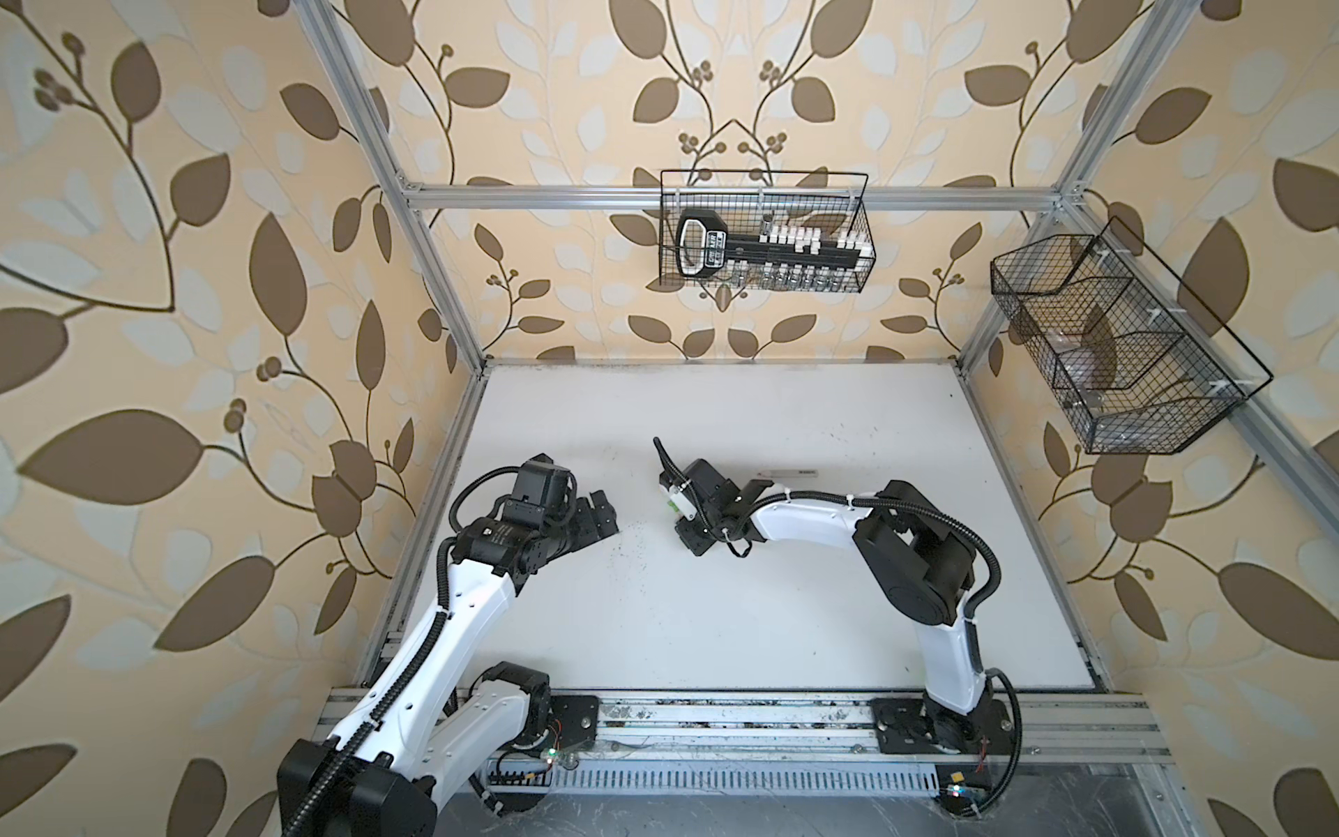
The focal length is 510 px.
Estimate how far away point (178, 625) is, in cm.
55.5
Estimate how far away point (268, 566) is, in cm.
67.8
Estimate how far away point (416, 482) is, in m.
0.989
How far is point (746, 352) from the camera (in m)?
1.263
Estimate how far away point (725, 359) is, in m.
1.279
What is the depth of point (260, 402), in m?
0.670
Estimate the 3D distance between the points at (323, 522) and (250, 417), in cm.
20.3
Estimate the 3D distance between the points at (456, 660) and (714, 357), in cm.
93.3
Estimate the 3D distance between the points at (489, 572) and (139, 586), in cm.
35.7
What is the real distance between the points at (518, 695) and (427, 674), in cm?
22.7
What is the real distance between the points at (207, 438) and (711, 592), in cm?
71.5
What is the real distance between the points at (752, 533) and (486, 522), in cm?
34.0
